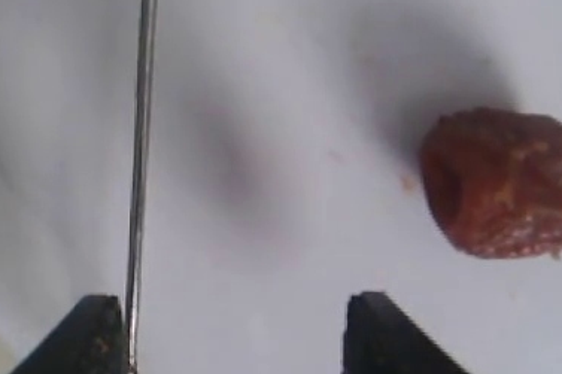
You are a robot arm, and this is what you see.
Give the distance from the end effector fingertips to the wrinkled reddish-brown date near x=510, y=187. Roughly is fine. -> 0.05 m
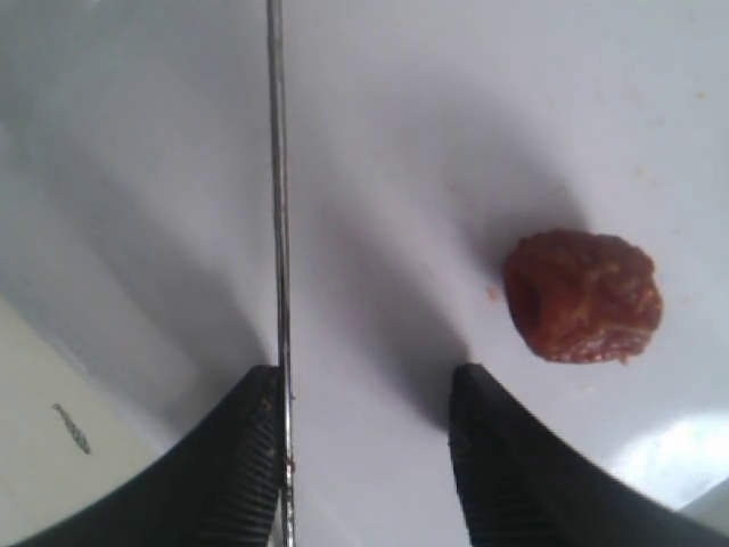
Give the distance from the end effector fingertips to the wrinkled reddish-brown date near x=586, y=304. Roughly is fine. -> 0.05 m
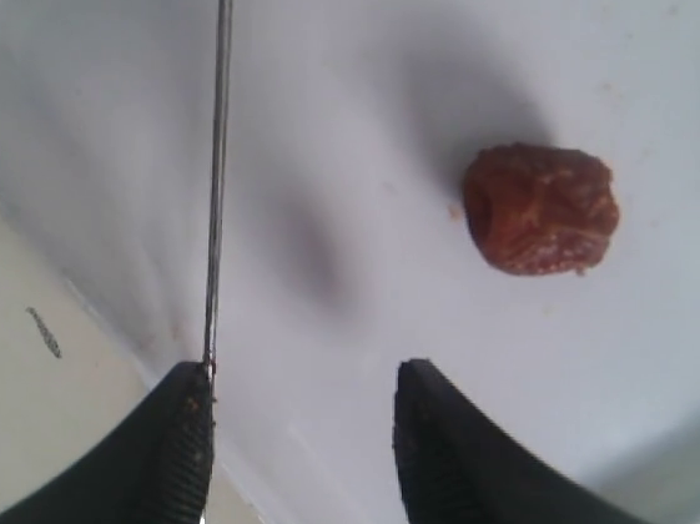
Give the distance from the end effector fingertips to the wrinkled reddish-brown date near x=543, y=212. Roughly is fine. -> 0.06 m
